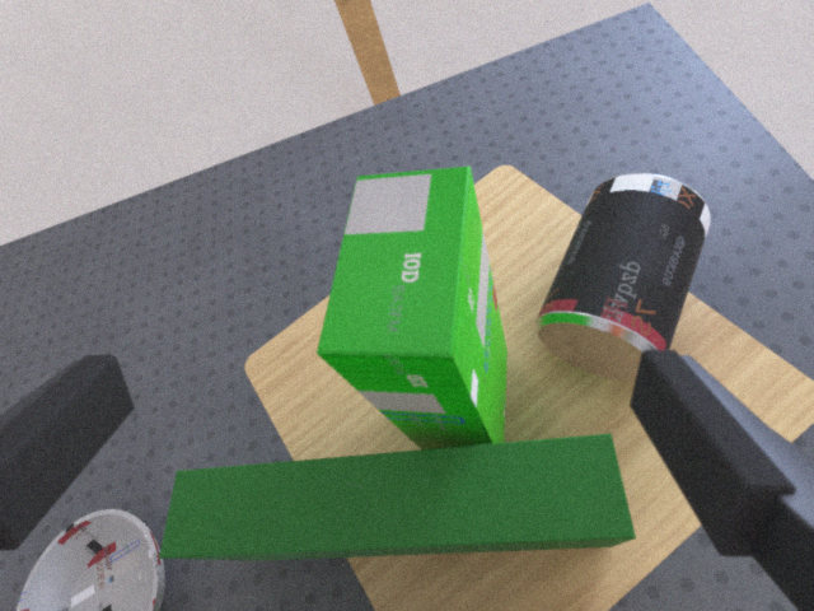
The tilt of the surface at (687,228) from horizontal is 43°.
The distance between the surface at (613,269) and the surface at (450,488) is 15 centimetres.
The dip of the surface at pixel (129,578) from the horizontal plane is 0°.
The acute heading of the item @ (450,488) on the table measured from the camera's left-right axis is 2°.
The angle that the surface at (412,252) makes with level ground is 0°.
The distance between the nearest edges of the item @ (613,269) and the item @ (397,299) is 2 centimetres.
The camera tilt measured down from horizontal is 58°.
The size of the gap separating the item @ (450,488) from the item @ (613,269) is 6 centimetres.
